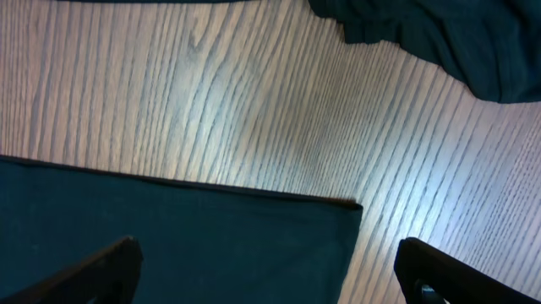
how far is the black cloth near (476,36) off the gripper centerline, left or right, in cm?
14.8 centimeters to the right.
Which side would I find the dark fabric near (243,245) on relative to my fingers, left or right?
Left.
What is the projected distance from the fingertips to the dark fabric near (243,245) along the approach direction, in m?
0.118 meters.
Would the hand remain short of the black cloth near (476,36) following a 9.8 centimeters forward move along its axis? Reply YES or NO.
YES.
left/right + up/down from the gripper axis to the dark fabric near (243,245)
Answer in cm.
2.3 centimeters to the left, 11.0 centimeters down.
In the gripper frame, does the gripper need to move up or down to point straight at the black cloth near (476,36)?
Up.
